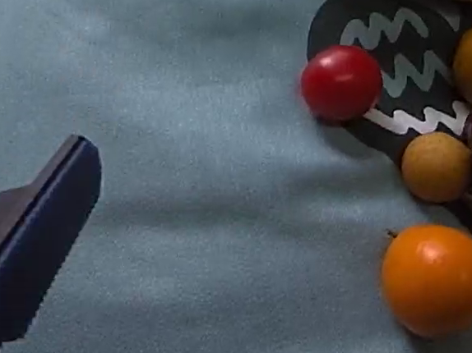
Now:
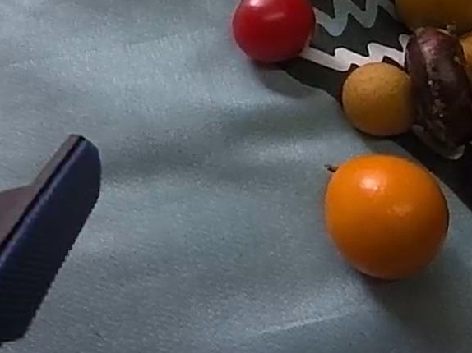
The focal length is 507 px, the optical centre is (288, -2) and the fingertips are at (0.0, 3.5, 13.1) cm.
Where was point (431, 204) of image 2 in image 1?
out of view
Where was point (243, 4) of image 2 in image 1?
[314, 61]
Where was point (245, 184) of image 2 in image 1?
[305, 240]
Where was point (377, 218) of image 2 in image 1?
[429, 282]
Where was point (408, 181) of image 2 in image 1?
[461, 250]
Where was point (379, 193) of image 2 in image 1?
[441, 263]
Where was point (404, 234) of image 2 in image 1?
[451, 298]
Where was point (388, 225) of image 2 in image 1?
[438, 289]
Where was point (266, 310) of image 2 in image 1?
out of view
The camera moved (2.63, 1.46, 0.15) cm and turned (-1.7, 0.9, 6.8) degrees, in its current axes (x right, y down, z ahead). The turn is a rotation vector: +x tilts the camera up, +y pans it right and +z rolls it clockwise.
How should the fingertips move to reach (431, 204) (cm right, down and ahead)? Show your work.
Same point in image 1: out of view, so can't triangulate
Estimated depth ≈ 12.8 cm
Right of the camera ≈ 3.9 cm
Down from the camera ≈ 5.7 cm
From the fingertips = (right, down, depth) − fingertips = (3.9, 5.7, 12.8) − (0.0, 3.5, 13.1) = (3.9, 2.2, -0.3) cm
Is that point where the fingertips would close? no
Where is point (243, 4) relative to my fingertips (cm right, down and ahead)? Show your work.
Same point in image 1: (314, 61)
Lens distortion: small
Corrected for the turn = (314, 61) rotated by (1.7, -0.9, -6.8) degrees = (312, 43)
Parallax in x = 312 − 243 = 69 px
Pixels from centre = 312 − 288 = 24 px
Depth = (focal length × move right − pixels from centre × move ahead) / parallax = (507 × 2.63 − 24 × 0.15) / 69 = (1333.41 − 3.6) / 69 = 1329.81 / 69 = 19.3 cm
Right of the camera = (x − centre x) × depth / focal length = (243 − 288) × 19.3 / 507 = -1.7 cm
Down from the camera = (y − centre y) × depth / focal length = (4 − (-2)) × 19.3 / 507 = 0.2 cm
From the fingertips = (right, down, depth) − fingertips = (-1.7, 0.2, 19.3) − (0.0, 3.5, 13.1) = (-1.7, -3.3, 6.2) cm
Is that point where the fingertips would close? no
